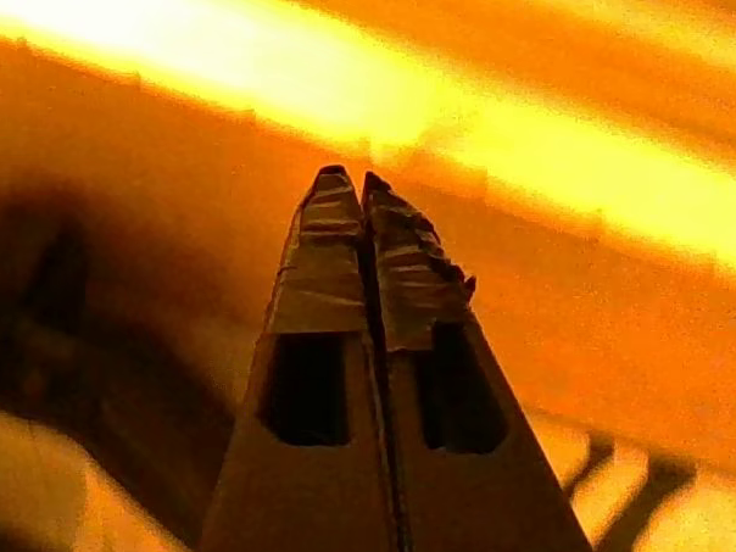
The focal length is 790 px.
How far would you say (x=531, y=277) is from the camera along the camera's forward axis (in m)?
0.631

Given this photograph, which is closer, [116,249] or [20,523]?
[20,523]

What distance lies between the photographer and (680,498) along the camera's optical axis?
717mm

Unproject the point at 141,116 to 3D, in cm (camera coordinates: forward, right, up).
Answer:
(57.3, -17.2, 12.0)

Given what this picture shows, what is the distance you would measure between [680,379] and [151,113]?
0.472m

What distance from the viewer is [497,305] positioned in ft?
2.113

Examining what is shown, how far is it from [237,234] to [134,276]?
0.090m

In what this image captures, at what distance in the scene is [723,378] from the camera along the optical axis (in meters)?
0.665

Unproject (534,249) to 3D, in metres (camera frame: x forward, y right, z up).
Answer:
(0.619, 0.124, 0.021)

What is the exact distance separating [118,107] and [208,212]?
0.345ft

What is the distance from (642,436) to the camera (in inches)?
27.30

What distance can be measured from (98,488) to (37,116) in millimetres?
299

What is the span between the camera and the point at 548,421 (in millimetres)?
696

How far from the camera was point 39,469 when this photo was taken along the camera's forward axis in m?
0.416

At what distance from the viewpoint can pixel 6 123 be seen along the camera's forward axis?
1.871 feet

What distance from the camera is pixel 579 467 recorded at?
710 millimetres

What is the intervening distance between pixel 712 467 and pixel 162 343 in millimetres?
474

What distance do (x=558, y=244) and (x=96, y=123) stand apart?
0.363m

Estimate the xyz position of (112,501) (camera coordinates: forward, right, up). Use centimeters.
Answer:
(42.3, -14.2, -12.4)
